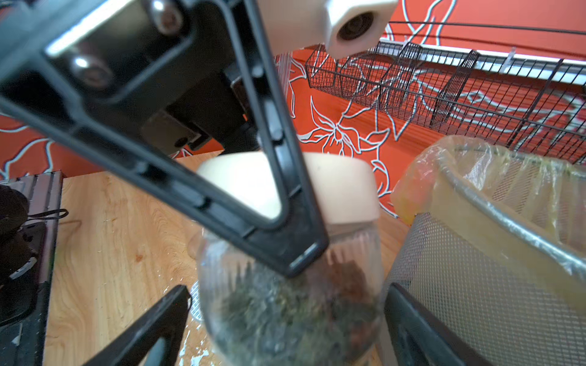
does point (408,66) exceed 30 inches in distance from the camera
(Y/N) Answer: N
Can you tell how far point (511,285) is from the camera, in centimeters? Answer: 15.9 centimeters
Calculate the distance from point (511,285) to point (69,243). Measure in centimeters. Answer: 63.5 centimeters
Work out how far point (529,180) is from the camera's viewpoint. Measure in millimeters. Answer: 281 millimeters
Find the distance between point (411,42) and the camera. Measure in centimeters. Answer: 48.1 centimeters
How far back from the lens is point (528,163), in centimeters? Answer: 28.2 centimeters
